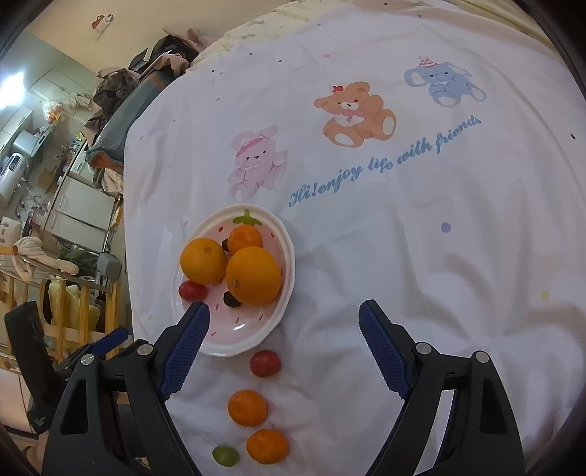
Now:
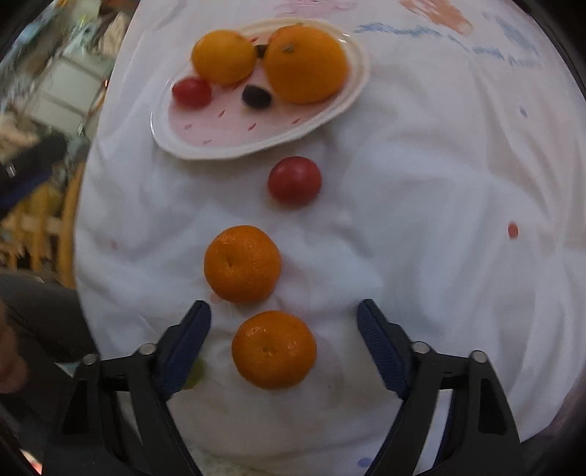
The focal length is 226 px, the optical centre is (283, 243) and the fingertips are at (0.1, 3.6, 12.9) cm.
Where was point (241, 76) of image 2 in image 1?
[219, 277]
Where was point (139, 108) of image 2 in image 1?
[159, 293]
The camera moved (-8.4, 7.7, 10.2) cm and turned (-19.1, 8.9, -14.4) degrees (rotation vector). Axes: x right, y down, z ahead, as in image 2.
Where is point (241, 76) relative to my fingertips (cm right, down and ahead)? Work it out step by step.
In image 1: (219, 277)
Lens distortion: too large to triangulate
Estimated depth ≈ 16.2 cm
Right of the camera ≈ -3.9 cm
Down from the camera ≈ -15.3 cm
From the fingertips = (right, down, depth) - fingertips = (-3.9, -15.3, 16.2) - (0.1, 3.6, 12.9) = (-4.0, -18.9, 3.3) cm
Between the fingers? no
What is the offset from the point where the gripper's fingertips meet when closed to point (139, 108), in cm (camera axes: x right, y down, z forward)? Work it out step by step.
In image 1: (159, 293)
Lens distortion: too large to triangulate
Estimated depth ≈ 18.9 cm
Right of the camera ≈ -16.9 cm
Down from the camera ≈ -15.9 cm
From the fingertips = (right, down, depth) - fingertips = (-16.9, -15.9, 18.9) - (0.1, 3.6, 12.9) = (-17.0, -19.5, 6.0) cm
Between the fingers? no
